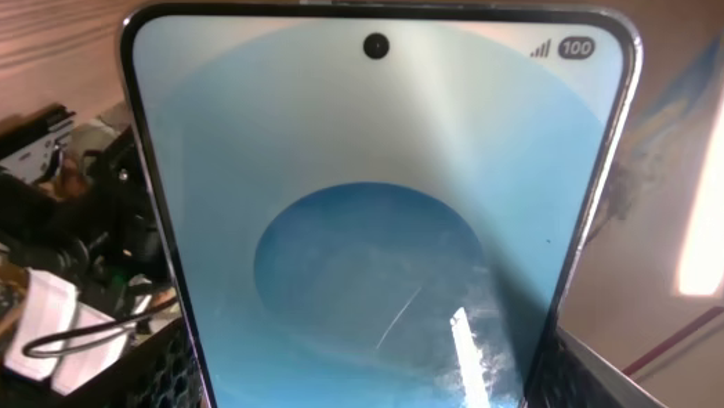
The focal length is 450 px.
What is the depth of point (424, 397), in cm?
9.0
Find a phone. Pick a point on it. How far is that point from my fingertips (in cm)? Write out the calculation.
Where the fingertips would meet: at (362, 341), depth ≈ 9.5 cm
Phone: at (376, 137), depth ≈ 6.6 cm
Ahead = object depth - fingertip depth = 6.6 - 9.5 = -2.9 cm
Right of the fingertips ≈ 0.2 cm
Down from the fingertips ≈ -4.0 cm
Total distance = √(ahead² + right² + down²) = √((-2.9)² + 0.2² + (-4.0)²) = 4.9 cm
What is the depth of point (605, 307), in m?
2.158
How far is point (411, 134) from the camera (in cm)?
6.6
